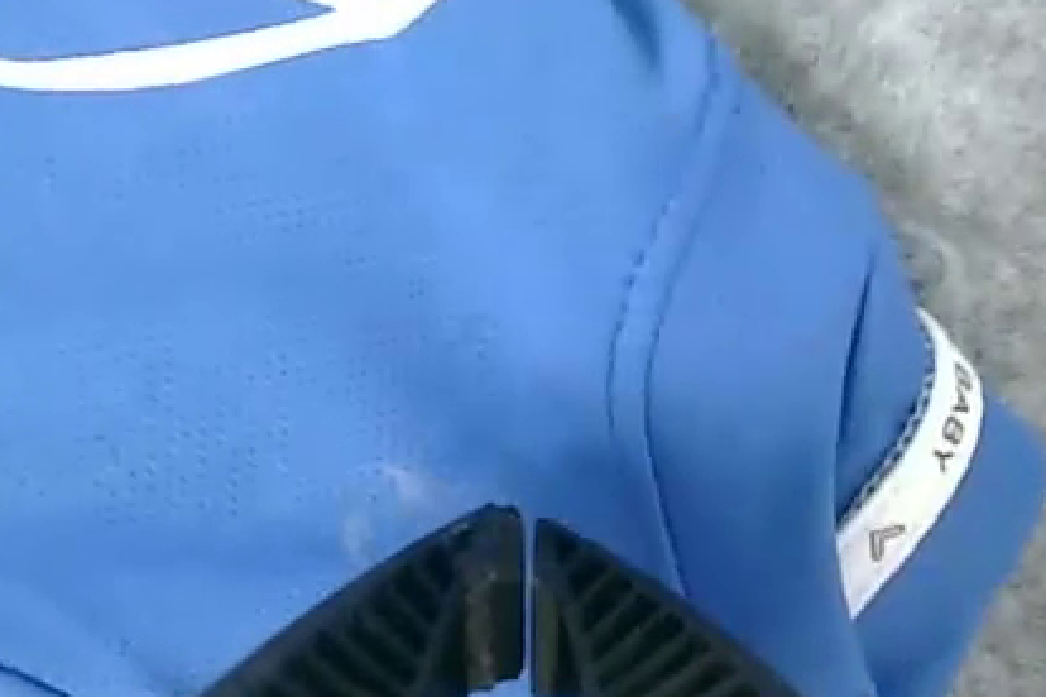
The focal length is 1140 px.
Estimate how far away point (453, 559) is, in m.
0.12
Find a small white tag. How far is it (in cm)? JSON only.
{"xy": [913, 470], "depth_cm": 13.6}
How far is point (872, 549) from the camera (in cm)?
13.9
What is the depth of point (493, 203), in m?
0.12
